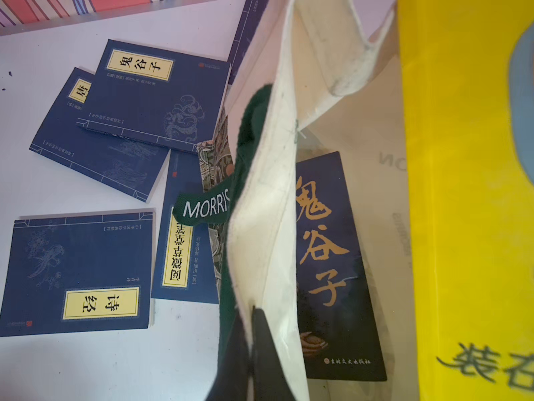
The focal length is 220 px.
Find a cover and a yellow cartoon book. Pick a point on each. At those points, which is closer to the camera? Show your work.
Cover: at (79, 268), depth ≈ 28.9 cm
Yellow cartoon book: at (484, 52), depth ≈ 7.4 cm
Compare the depths: 7.4 < 28.9
Closer to the camera: yellow cartoon book
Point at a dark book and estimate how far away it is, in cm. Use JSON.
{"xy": [337, 327], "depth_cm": 22.6}
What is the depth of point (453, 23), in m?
0.080
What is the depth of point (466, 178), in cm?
8.7
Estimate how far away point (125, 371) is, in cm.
26.9
